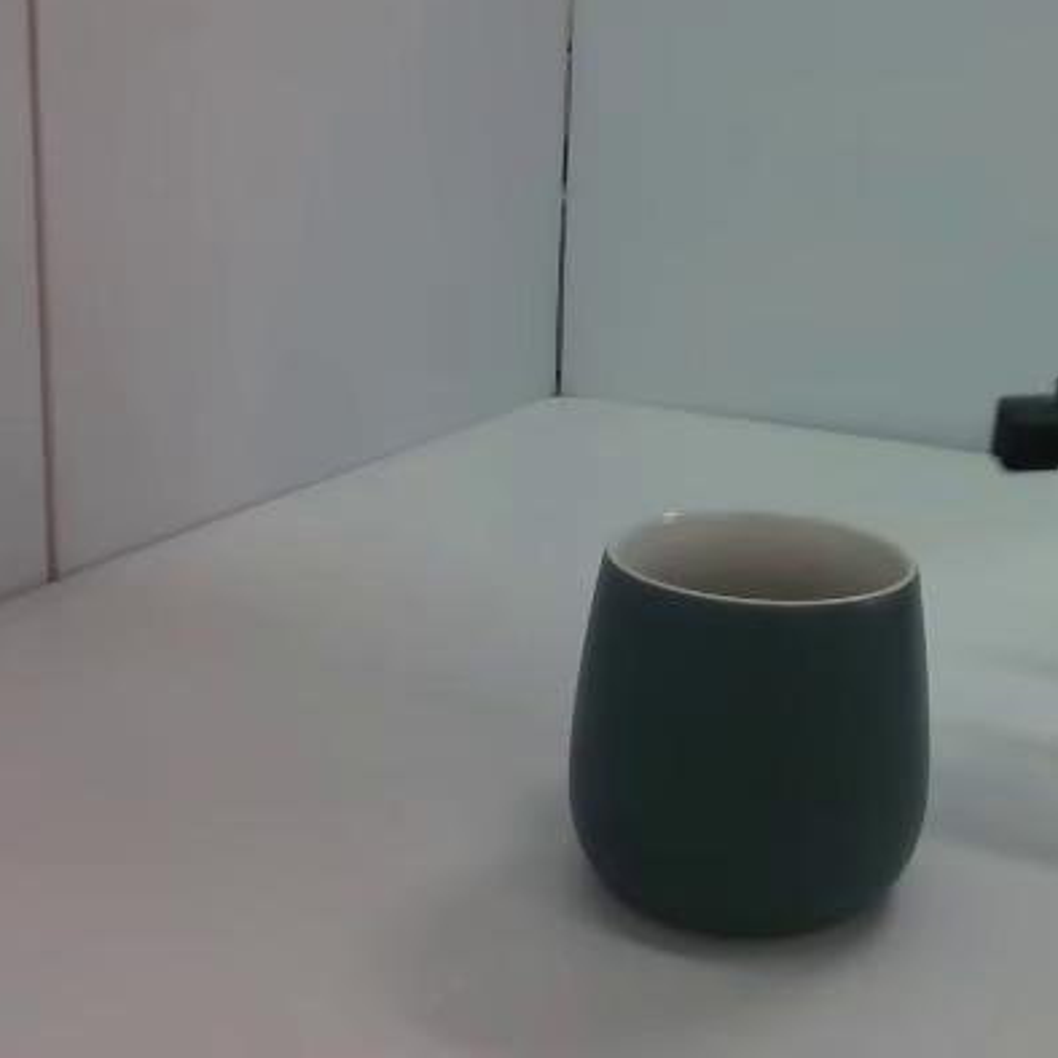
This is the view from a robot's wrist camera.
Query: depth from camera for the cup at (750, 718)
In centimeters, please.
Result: 39.0 centimeters from the camera.
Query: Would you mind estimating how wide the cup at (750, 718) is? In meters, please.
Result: 0.091 meters, roughly.
